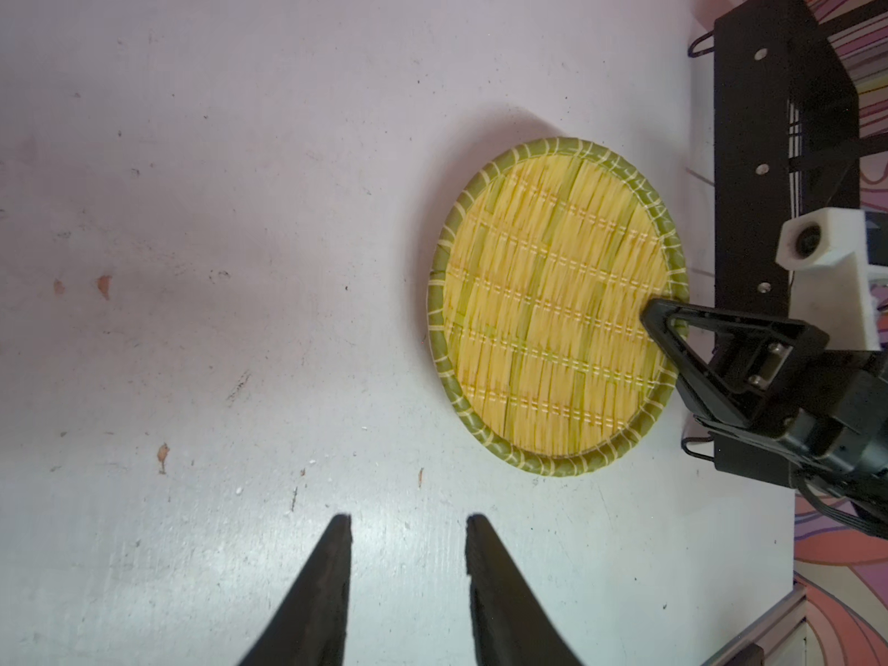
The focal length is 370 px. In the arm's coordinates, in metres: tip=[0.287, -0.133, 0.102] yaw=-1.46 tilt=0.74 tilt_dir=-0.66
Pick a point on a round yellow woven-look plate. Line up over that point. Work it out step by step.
Round yellow woven-look plate: pixel (559, 251)
Spot straight below the gripper: (303, 452)
Offset right in the image ≈ 0.145 m
Offset up in the image ≈ 0.098 m
Image right, in the arm's axes = (cos(yaw), sin(yaw)) = (cos(-1.46), sin(-1.46)) = (0.111, -0.994)
Image up, in the arm's axes = (-sin(yaw), cos(yaw)) = (0.994, 0.111)
Move = offset right × image right + offset up × image up = 0.145 × (0.111, -0.994) + 0.098 × (0.994, 0.111) = (0.114, -0.133) m
Target = tip + move = (0.287, -0.133) + (0.114, -0.133) = (0.401, -0.266) m
Length of the move = √(0.114² + (-0.133)²) = 0.175 m
Lined up already (within 0.02 m)? 0.175 ≥ 0.02, so no
